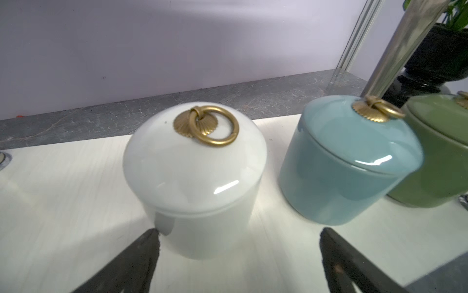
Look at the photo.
claw alignment to the shelved white canister seen at <195, 177>	left 0.02 m, then up 0.05 m
